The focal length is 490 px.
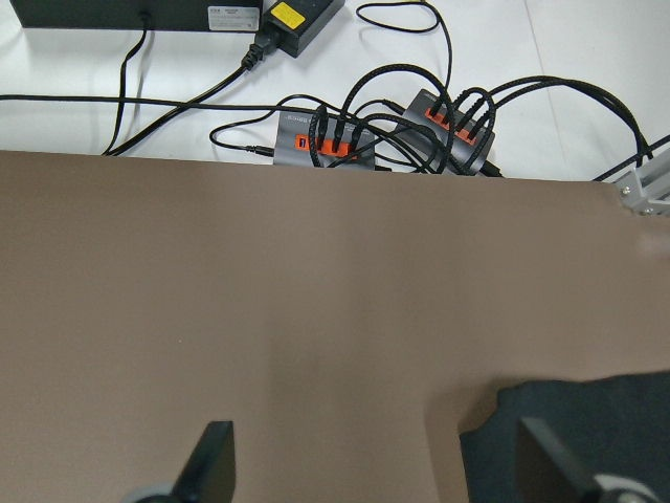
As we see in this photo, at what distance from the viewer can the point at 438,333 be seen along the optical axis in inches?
13.75

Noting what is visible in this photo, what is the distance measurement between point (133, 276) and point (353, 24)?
1.221 feet

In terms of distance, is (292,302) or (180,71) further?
(180,71)

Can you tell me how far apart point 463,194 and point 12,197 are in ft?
1.074

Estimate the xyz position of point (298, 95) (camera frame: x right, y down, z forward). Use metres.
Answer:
(-0.036, -0.153, 0.472)

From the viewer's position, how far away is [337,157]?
43.2 centimetres

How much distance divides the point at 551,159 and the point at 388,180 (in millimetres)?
234

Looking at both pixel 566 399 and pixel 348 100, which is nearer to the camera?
pixel 566 399

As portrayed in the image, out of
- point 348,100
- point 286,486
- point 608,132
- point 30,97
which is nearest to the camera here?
point 286,486

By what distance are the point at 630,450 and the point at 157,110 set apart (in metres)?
0.464

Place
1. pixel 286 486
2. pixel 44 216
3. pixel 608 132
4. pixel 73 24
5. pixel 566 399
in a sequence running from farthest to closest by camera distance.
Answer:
1. pixel 608 132
2. pixel 73 24
3. pixel 566 399
4. pixel 44 216
5. pixel 286 486

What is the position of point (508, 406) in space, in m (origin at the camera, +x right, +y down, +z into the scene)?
(0.117, 0.103, 0.329)

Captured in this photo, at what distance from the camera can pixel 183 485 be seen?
0.108 metres

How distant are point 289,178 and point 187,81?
0.173m

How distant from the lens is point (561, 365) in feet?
1.184

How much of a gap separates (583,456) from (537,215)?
0.185 metres

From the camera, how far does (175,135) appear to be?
1.423 ft

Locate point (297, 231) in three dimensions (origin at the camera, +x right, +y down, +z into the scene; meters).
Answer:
(-0.028, -0.017, 0.356)

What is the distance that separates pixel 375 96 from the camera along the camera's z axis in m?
0.498

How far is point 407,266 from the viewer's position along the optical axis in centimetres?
36.4

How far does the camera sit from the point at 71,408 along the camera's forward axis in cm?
28.4

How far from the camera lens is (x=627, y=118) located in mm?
449

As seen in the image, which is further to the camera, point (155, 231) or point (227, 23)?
point (227, 23)
